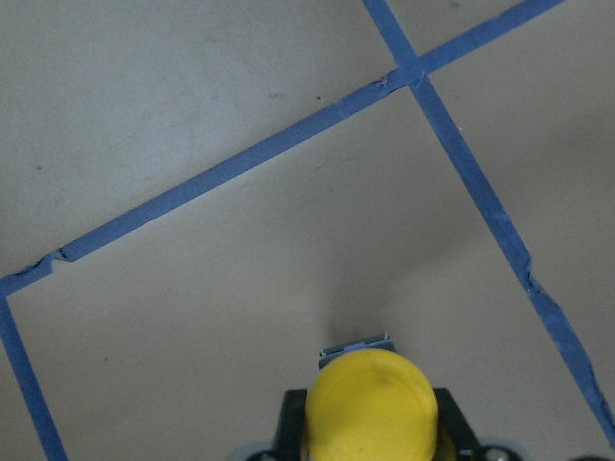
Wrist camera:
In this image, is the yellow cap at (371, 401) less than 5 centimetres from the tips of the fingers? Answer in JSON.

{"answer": true}

